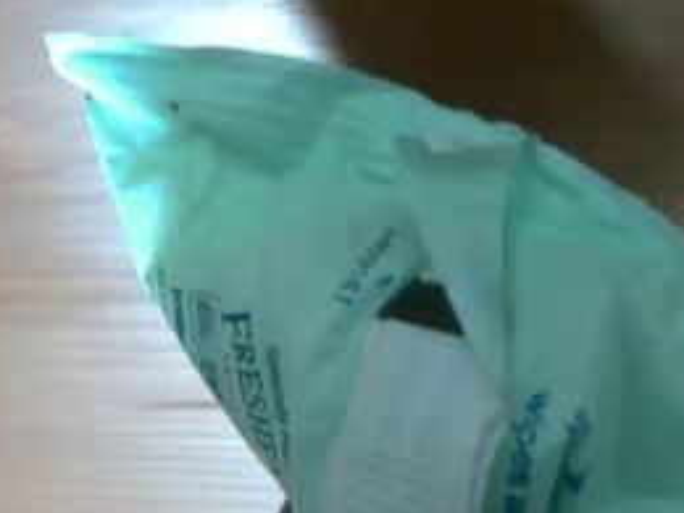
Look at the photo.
For point (385, 14) and point (169, 224), whose distance to the camera is larger? Answer: point (385, 14)
Tell me the distance from the camera to point (1, 245). Report lengths in inches. Number only. Answer: 5.5
Estimate the distance between the camera and point (17, 509). Report lengths in inches. Number only. Answer: 7.2
what depth is point (222, 117) at
Report lengths in inches. Number only. Answer: 3.5
Distance between point (169, 224) and point (466, 288) please
Report lengths in inches. Number only. Answer: 1.3
How far is point (327, 280) located from point (17, 509)? Report lengths in inches. Number only. Answer: 5.3
Where along the depth axis is point (466, 288), counting from the camera? Report lengths in inches. Number only. Answer: 2.7
how far away is point (1, 245) from point (385, 14)
Report lengths in inches. Number only. Answer: 2.8
